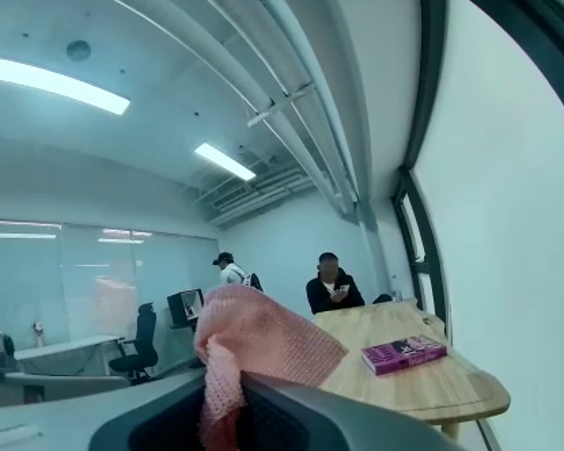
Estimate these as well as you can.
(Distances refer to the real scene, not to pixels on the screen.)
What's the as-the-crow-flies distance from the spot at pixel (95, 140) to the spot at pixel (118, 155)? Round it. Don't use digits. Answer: Forty-eight centimetres
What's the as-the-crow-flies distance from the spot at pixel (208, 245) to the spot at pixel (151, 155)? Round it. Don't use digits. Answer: Two hundred twenty-eight centimetres
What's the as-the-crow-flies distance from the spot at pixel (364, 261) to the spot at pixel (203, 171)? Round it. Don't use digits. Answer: Three hundred thirty-eight centimetres
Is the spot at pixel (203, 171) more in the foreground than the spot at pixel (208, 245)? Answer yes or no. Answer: Yes
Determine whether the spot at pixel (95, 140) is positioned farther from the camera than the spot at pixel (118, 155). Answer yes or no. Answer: No
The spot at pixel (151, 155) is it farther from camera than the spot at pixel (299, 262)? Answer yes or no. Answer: No
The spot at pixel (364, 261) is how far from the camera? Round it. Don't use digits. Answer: Three hundred sixty-seven centimetres
